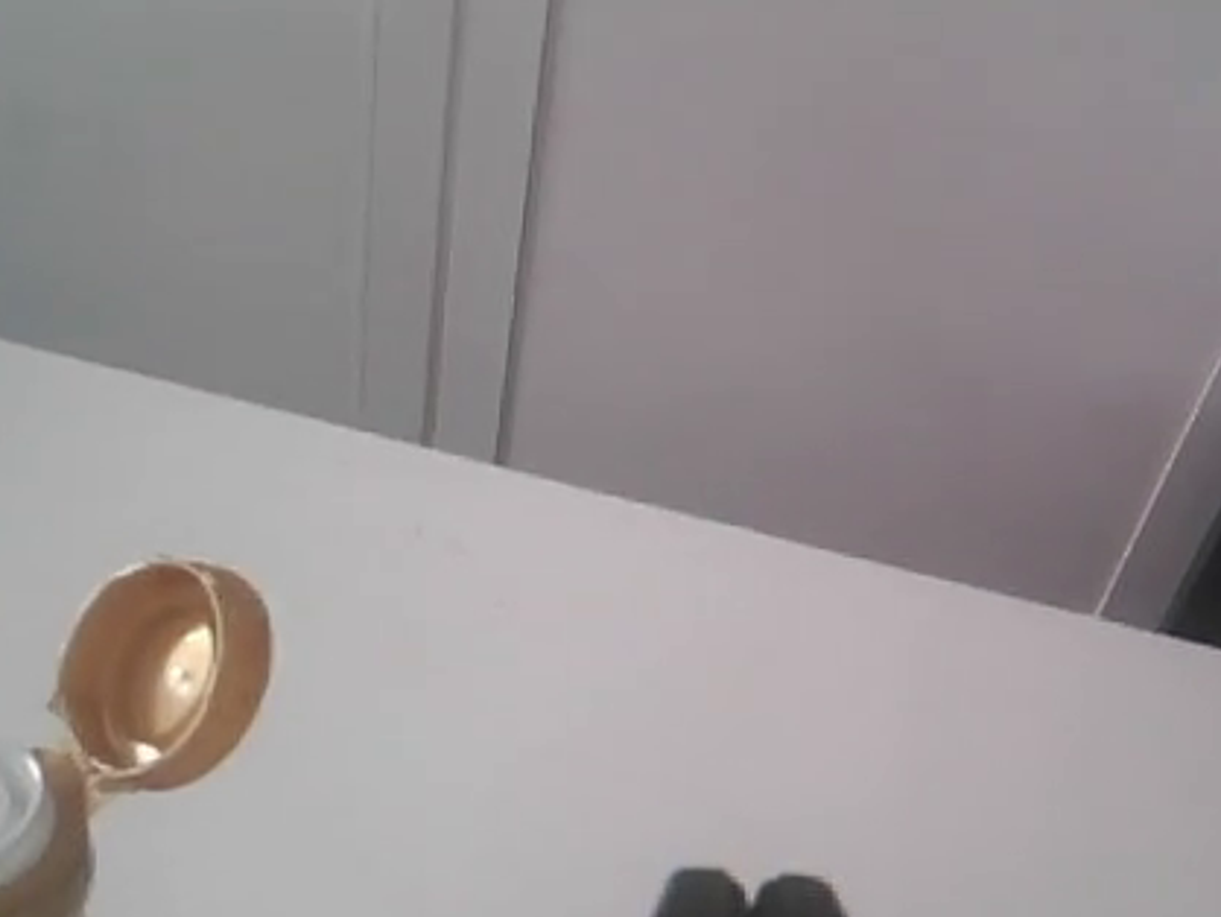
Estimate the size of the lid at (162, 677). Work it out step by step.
Actual size: about 4.0 cm
Endpoints: (162, 562), (162, 789)
Size in the image = 789 - 562 = 227 px
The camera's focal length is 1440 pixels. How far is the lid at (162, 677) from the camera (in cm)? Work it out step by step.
Depth = focal length * actual size / size in the image = 1440 * 4.0 / 227 = 25.4 cm
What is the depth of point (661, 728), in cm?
62.2
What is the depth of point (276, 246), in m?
1.090
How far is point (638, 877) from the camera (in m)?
0.556
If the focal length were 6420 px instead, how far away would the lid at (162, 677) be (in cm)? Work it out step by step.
Depth = focal length * actual size / size in the image = 6420 * 4.0 / 227 = 113.1 cm
